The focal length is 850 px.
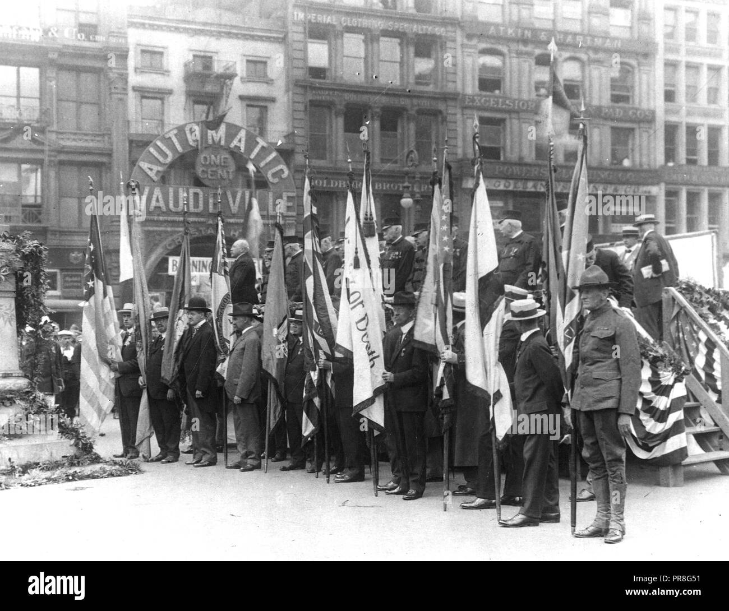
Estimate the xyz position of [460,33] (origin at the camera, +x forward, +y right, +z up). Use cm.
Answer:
(2989, 337, 959)

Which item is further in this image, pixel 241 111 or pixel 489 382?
pixel 241 111

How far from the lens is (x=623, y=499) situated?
23.4ft

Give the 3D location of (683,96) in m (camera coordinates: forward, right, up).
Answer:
(30.97, 11.65, 7.64)

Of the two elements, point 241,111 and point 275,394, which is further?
point 241,111

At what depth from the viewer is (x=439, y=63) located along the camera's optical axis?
100 ft

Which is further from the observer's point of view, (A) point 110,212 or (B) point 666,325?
(A) point 110,212

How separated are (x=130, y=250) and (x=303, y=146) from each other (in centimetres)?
2042

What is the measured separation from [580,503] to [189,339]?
618cm

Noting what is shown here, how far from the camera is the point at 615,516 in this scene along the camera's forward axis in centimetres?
711

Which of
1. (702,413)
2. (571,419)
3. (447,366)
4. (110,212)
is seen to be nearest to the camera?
(571,419)

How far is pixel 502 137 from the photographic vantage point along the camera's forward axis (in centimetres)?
3180

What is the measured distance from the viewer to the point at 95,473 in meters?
11.0

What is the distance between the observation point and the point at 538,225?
32.8 metres

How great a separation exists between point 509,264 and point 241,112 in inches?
962

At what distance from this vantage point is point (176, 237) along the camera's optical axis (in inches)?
1254

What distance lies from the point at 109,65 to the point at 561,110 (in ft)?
85.6

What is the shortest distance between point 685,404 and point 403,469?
386cm

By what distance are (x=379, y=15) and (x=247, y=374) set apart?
69.5ft

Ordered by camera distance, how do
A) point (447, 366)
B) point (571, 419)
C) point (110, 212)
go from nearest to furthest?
point (571, 419) < point (447, 366) < point (110, 212)

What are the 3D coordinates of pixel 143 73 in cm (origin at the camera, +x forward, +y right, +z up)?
(3234, -843, 883)

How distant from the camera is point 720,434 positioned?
425 inches

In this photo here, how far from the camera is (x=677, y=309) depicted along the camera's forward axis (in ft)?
38.4
